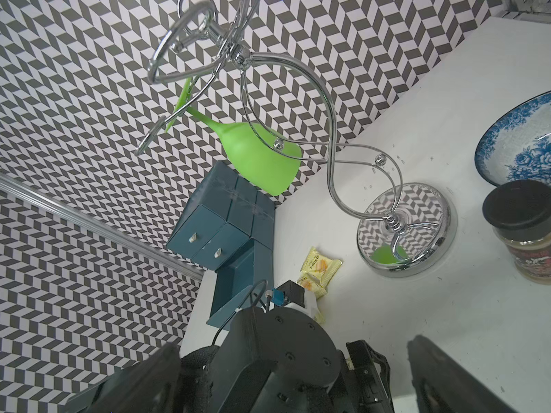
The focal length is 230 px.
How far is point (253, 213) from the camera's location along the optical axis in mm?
668

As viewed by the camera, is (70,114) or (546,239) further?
(70,114)

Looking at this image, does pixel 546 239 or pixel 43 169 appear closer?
pixel 546 239

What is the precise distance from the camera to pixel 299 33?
504 millimetres

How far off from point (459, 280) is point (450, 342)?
0.065 metres

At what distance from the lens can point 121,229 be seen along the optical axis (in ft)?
2.950

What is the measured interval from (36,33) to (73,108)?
5.79 inches

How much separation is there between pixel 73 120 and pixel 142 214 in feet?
1.088

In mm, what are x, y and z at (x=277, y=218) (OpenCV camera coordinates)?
(9, 35, 680)

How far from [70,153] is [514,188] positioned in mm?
962

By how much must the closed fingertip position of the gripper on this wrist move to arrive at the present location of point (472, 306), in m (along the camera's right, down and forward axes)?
(0.201, 0.044, 0.146)

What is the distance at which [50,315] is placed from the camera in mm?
684

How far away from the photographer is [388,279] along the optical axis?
1.042 ft

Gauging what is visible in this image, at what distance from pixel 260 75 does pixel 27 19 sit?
0.500 m

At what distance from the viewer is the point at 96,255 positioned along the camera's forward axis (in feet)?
2.778

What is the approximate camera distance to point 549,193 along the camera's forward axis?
0.538ft

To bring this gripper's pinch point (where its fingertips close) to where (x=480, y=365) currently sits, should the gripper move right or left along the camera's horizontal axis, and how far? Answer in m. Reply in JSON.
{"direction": "right", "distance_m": 0.188}

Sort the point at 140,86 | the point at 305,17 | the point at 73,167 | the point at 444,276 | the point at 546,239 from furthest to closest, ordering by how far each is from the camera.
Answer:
the point at 73,167 > the point at 140,86 > the point at 305,17 > the point at 444,276 > the point at 546,239

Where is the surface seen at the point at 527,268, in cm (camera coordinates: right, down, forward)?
(22.5, 5.1, 20.2)

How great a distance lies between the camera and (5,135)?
666 millimetres

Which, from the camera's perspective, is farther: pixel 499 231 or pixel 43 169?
pixel 43 169

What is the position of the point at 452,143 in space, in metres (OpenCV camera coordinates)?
(0.277, -0.092, 0.363)

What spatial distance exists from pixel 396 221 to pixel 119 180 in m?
0.811

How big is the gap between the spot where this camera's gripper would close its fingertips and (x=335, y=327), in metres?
0.292

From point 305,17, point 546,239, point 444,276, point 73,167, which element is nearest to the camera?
point 546,239

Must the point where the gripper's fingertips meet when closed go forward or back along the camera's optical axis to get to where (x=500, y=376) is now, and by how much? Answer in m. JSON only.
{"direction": "forward", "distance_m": 0.107}

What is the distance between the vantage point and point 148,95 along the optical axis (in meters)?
0.593
